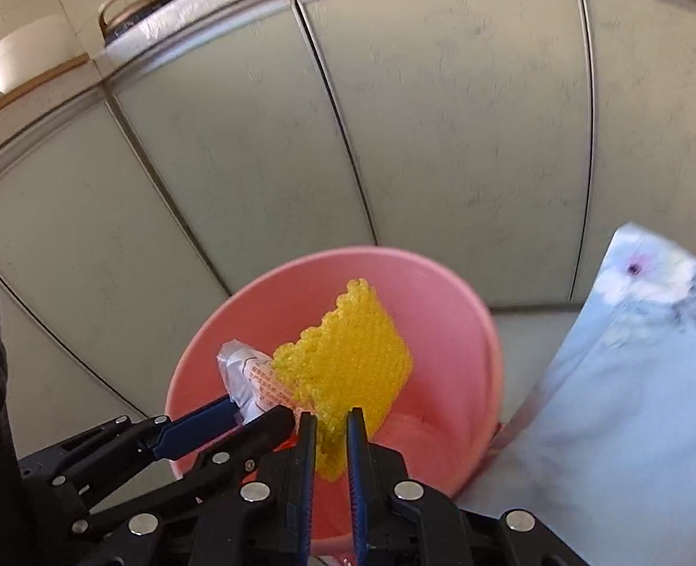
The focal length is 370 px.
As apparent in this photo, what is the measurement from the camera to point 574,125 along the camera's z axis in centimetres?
44.7

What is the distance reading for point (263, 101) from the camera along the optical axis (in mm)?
514

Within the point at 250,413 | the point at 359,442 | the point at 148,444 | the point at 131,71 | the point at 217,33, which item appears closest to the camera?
the point at 359,442

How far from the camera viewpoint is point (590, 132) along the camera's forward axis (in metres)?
0.445

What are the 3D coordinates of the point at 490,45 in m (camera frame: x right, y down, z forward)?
(0.199, -0.335, 0.400)

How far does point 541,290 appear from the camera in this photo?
0.691 m

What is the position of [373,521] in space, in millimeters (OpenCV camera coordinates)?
(6, 51, 66)

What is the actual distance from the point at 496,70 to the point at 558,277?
0.428 m

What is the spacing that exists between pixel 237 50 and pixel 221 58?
0.096 ft

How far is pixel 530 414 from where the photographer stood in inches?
6.70

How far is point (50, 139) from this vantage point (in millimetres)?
396

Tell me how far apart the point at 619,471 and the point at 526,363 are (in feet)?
1.934

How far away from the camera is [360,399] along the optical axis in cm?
14.9

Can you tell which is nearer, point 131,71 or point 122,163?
point 131,71

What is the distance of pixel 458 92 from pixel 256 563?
21.91 inches

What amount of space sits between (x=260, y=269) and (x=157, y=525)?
747 mm

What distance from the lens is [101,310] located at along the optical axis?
1.635 feet

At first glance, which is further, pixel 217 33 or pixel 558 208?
pixel 558 208

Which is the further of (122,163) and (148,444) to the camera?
(122,163)

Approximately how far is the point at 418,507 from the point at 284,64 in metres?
0.561

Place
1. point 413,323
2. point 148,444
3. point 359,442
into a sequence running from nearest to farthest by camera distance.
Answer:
point 359,442, point 148,444, point 413,323

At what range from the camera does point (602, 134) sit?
0.439 m

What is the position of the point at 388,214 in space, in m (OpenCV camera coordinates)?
(0.072, -0.123, 0.637)
